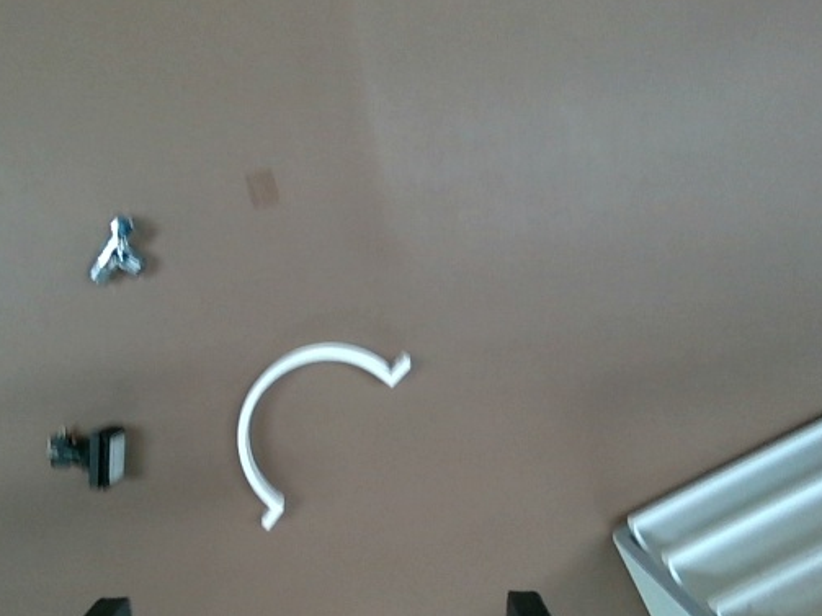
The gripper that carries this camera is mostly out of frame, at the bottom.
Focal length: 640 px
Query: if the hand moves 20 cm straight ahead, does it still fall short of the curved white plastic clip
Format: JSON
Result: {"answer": true}
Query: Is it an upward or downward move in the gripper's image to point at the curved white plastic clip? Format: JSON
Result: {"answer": "up"}
